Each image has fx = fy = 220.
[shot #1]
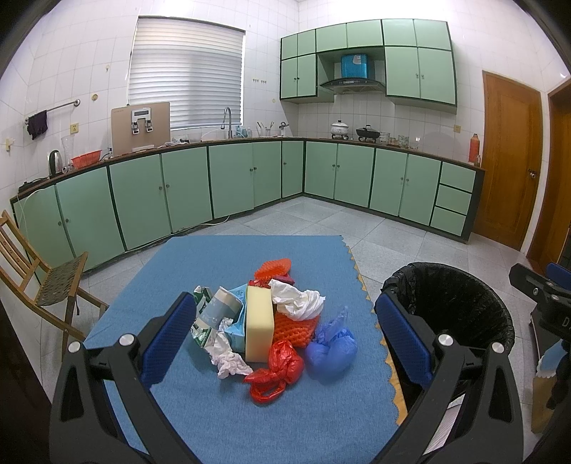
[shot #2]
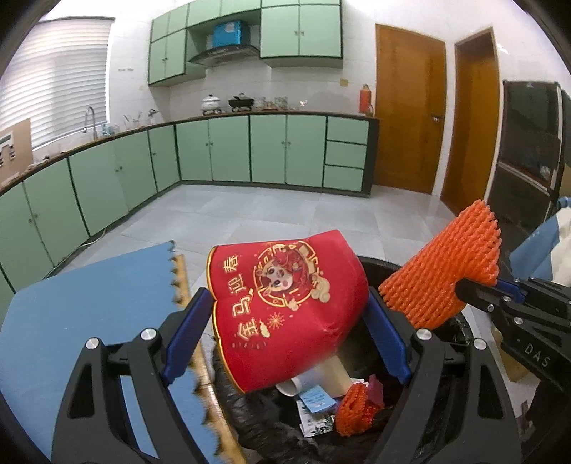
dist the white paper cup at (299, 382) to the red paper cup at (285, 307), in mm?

327 millimeters.

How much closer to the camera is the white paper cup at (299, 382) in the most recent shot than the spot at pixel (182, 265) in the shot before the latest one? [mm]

192 millimeters.

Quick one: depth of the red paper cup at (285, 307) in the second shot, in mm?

95 millimeters.

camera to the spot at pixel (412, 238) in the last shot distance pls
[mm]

1415 millimeters.

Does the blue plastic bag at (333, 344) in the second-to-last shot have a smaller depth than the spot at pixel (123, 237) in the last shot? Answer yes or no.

Yes.

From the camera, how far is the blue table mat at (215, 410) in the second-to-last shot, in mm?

206 millimeters.

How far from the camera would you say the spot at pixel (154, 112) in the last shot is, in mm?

2155 millimeters.

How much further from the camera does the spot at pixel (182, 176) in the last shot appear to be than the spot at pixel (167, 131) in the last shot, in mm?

398 millimeters.

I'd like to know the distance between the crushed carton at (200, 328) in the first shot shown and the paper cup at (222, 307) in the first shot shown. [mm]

48 millimeters.

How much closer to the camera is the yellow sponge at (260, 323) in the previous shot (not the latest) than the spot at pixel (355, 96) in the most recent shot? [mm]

1759 millimeters.

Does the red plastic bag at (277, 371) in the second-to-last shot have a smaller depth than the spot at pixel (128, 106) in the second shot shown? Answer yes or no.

Yes.

